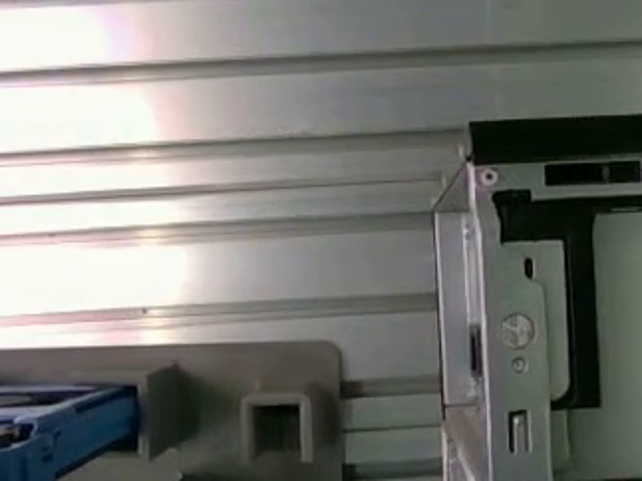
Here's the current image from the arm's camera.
<question>Quick one: depth of point (458, 217)? Report lengths in cm. Just the number.</question>
<answer>36.8</answer>
<question>please estimate depth for point (571, 122)
Report lengths in cm. Just the number.</question>
<answer>20.9</answer>
<question>please estimate depth for point (344, 175)
Report lengths in cm. Just the number.</question>
<answer>38.4</answer>
<question>What is the Euclidean distance between point (344, 175) and point (128, 76)? Report lengths in cm. Just the number.</question>
<answer>11.6</answer>
<question>How far away does point (392, 76) sit from the point where this was shot? Report lengths in cm. Just the number.</question>
<answer>38.5</answer>
